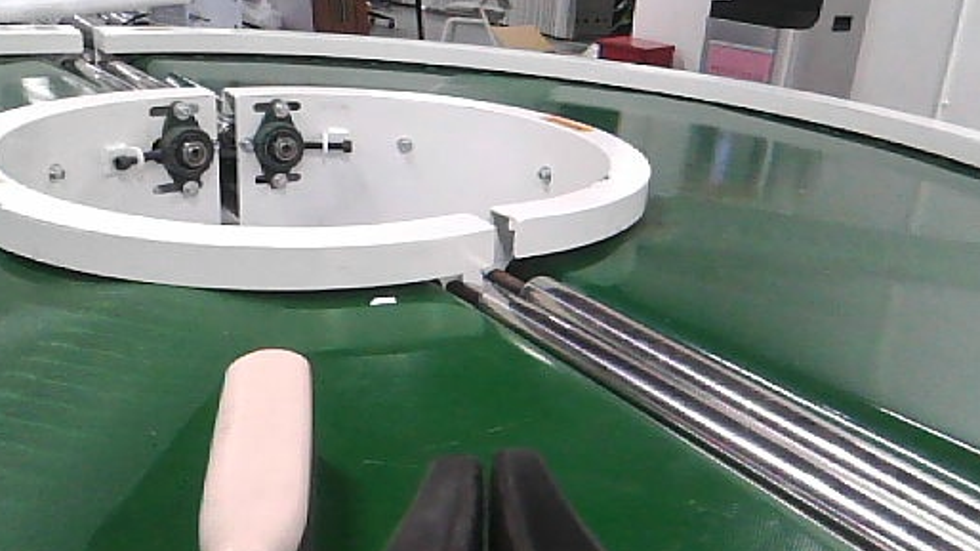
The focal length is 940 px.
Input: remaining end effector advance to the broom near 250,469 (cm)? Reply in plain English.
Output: Still 20 cm.
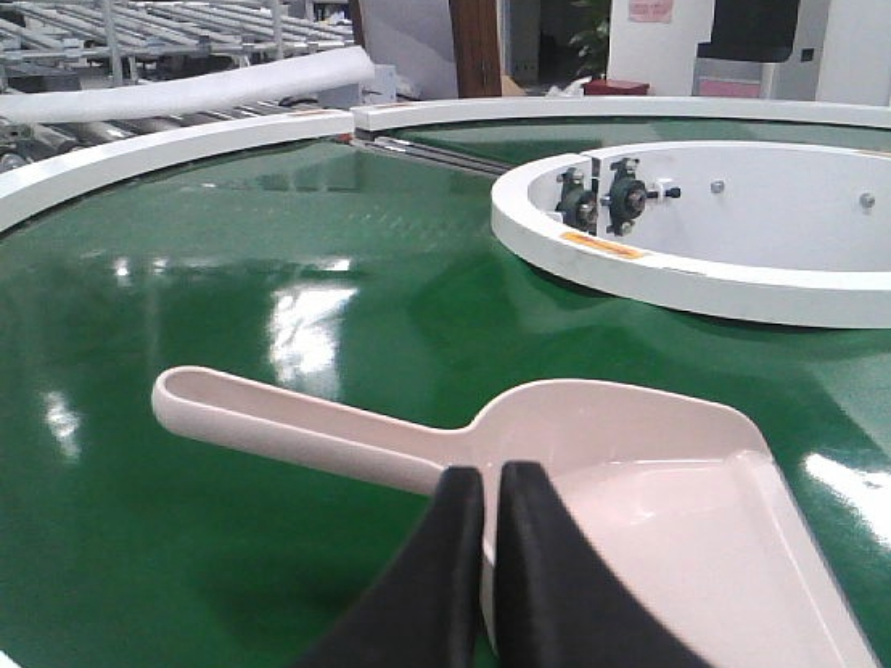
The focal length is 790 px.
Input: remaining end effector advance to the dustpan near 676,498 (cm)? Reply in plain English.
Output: Still 23 cm.
